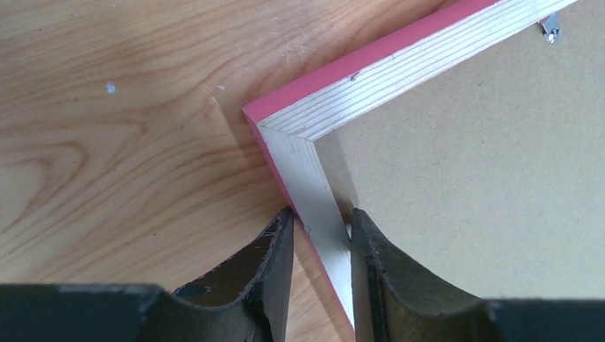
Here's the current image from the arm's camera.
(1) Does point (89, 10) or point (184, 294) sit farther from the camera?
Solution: Point (89, 10) is farther.
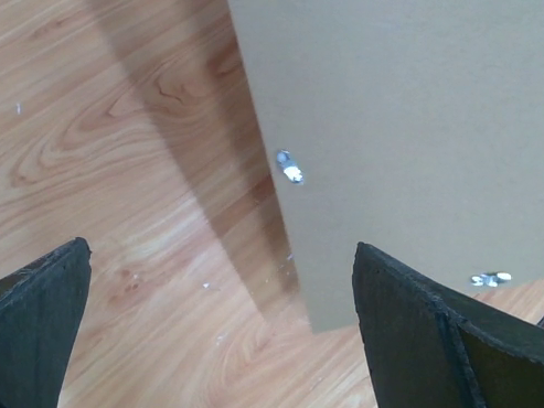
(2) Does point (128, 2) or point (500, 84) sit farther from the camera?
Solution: Point (128, 2) is farther.
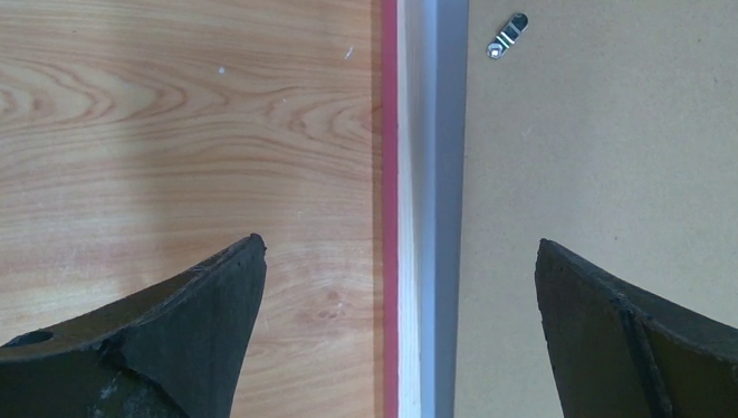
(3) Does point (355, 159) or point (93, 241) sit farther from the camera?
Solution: Point (355, 159) is farther.
